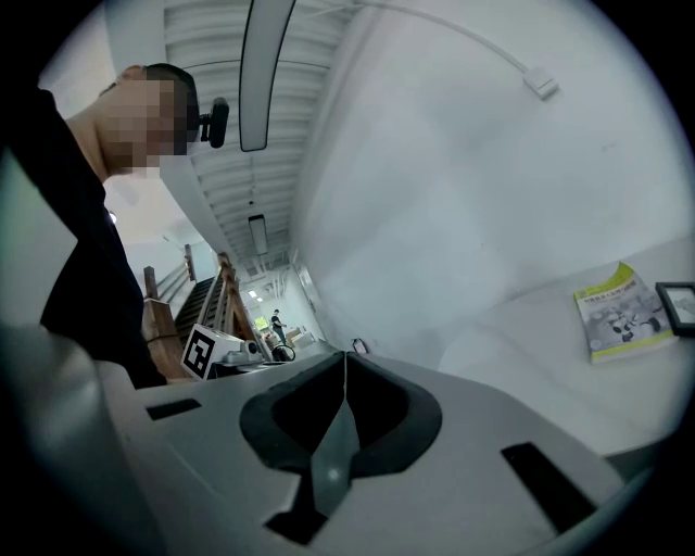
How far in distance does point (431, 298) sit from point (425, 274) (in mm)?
139

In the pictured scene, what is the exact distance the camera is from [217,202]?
1515mm

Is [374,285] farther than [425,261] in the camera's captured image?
Yes

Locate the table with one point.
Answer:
(522, 326)

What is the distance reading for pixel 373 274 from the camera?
1.219 m

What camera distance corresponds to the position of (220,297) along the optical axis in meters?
1.505

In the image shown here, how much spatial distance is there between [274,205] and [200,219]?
39.95 inches

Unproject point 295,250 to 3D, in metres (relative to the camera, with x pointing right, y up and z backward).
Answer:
(-0.989, 0.459, -3.002)

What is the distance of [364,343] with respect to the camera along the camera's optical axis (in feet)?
6.105

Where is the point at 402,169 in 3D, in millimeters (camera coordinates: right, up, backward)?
(262, 506, -692)

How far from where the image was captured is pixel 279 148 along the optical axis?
1.293 meters

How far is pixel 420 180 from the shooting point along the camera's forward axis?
641 mm

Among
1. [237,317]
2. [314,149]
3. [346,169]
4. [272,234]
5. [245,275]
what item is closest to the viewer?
[346,169]

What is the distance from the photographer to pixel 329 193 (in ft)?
4.355

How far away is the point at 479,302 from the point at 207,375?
0.871 m

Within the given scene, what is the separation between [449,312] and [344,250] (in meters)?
0.978

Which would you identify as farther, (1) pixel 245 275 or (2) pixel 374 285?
(1) pixel 245 275

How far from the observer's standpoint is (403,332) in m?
1.153
